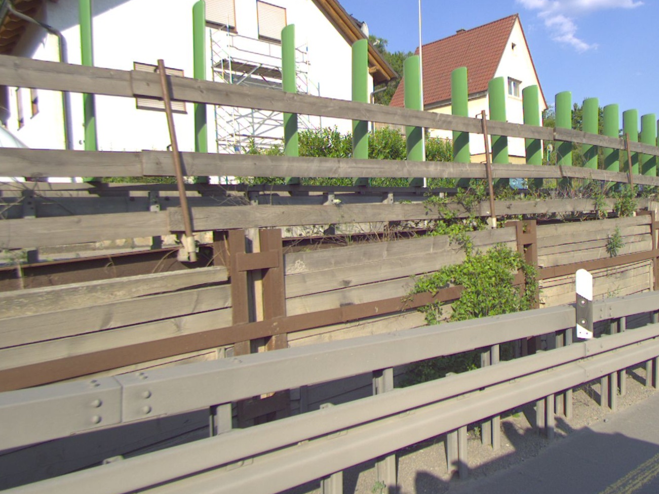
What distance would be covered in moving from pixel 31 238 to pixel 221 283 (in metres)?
1.00

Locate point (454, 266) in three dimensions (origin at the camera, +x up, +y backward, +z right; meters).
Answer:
(-0.17, -4.24, 1.08)

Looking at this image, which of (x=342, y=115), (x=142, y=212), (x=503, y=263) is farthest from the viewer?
(x=503, y=263)

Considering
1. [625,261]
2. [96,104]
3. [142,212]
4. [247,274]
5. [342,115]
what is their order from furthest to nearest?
[625,261]
[342,115]
[247,274]
[142,212]
[96,104]

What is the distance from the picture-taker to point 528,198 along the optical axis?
524cm

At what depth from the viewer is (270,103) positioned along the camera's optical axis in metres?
3.61

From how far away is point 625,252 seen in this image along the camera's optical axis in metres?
6.01

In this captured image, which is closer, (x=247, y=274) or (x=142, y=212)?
(x=142, y=212)

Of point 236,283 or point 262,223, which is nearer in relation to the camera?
point 236,283

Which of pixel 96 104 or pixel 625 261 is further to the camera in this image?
pixel 625 261

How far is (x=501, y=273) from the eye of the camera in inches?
175

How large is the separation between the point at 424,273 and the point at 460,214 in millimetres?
904

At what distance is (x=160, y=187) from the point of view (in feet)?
11.1

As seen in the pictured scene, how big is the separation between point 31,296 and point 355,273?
198 centimetres

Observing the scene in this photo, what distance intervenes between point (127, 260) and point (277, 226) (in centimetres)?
91

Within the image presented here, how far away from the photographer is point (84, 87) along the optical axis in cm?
294

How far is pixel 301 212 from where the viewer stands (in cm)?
367

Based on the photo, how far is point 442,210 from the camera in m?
4.54

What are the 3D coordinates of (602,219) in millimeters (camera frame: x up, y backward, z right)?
(324, -5896, 3366)

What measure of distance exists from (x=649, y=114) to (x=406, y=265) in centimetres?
618

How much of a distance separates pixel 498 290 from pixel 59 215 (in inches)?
132

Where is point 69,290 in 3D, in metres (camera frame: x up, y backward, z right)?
(-0.21, -2.73, -1.32)

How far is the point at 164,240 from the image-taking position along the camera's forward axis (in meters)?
3.44
